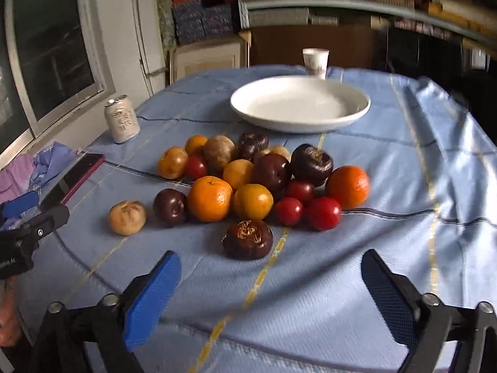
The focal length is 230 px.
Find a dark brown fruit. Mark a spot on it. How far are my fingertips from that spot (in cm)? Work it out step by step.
Where the fingertips would meet: at (273, 251), depth ≈ 12.9 cm
Dark brown fruit: at (312, 165), depth ≈ 21.3 cm
Forward = object depth − fingertip depth = 21.3 − 12.9 = 8.4 cm
Right of the fingertips ≈ 3.7 cm
Down from the fingertips ≈ -5.8 cm
Straight-line distance = √(forward² + right² + down²) = √(8.4² + 3.7² + (-5.8)²) = 10.9 cm
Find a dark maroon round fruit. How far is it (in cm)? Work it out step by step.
Location: (248, 239)
Edges: (222, 240), (273, 240)
Size in pixels = 273 − 222 = 51 px
Actual size ≈ 4.3 cm
Distance from the camera = focal length × actual size / size in pixels = 230 × 4.3 / 51 = 19.4 cm
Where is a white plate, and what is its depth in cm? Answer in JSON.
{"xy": [281, 103], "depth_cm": 43.1}
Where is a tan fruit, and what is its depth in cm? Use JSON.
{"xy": [127, 217], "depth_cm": 19.5}
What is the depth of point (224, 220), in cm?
22.2
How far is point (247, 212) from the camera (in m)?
0.20
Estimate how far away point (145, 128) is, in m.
0.43
